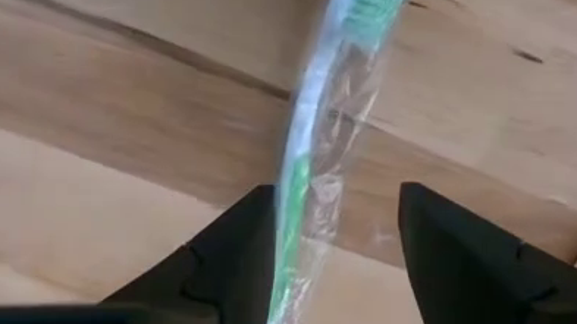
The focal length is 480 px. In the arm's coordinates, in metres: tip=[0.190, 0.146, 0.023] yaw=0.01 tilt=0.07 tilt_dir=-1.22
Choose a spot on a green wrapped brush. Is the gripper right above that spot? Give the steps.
Green wrapped brush: at (326, 126)
Where the gripper would land: (333, 130)
Offset right in the picture ≈ -0.002 m
Offset up in the picture ≈ 0.001 m
Picture right, in the arm's axes = (cos(yaw), sin(yaw)) = (cos(0.01), sin(0.01)) = (1.000, 0.010)
Picture up, in the arm's axes = (-sin(yaw), cos(yaw)) = (-0.010, 1.000)
Move = offset right * picture right + offset up * picture up = -0.002 * (1.000, 0.010) + 0.001 * (-0.010, 1.000) = (-0.002, 0.001) m
New position = tip + move = (0.190, 0.146) + (-0.002, 0.001) = (0.188, 0.147) m
Length of the move = sqrt((-0.002)^2 + 0.001^2) = 0.002 m
Lined up (within 0.02 m)? 0.002 < 0.02, so yes
